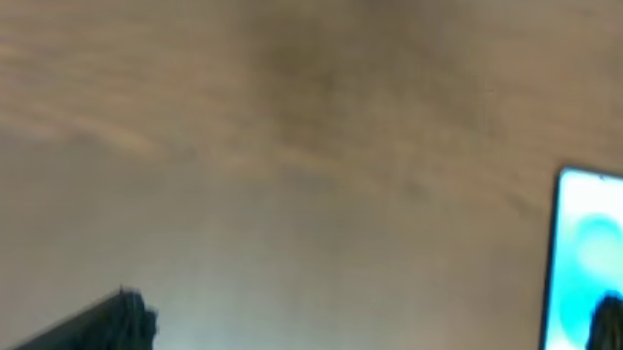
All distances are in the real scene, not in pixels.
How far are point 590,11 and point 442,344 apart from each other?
11.41 inches

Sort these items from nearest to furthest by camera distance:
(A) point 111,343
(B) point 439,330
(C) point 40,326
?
1. (A) point 111,343
2. (C) point 40,326
3. (B) point 439,330

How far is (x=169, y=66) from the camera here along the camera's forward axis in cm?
34.3

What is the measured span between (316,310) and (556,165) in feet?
0.684

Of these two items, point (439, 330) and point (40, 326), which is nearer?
point (40, 326)

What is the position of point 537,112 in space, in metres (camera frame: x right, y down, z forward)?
(0.176, -0.048, 0.366)

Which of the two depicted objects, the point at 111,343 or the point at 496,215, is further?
the point at 496,215

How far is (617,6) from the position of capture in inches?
15.00

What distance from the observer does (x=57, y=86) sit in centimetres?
33.5

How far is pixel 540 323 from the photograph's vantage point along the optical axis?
1.146 feet

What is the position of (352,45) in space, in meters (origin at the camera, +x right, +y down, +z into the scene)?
(0.030, -0.094, 0.357)

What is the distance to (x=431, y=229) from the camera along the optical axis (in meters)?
0.349

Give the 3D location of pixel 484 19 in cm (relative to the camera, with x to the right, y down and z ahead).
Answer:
(13.5, -12.1, 36.9)

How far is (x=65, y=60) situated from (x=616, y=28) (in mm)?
415

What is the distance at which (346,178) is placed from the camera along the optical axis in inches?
13.65

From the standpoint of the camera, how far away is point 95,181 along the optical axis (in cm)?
33.2

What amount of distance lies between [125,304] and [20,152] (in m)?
0.280

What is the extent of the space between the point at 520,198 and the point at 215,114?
0.228m

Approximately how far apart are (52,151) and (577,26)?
1.290ft

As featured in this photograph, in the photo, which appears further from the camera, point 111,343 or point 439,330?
point 439,330

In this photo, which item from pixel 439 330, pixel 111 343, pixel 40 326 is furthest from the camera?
pixel 439 330

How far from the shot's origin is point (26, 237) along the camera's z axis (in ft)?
1.066

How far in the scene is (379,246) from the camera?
34.4cm
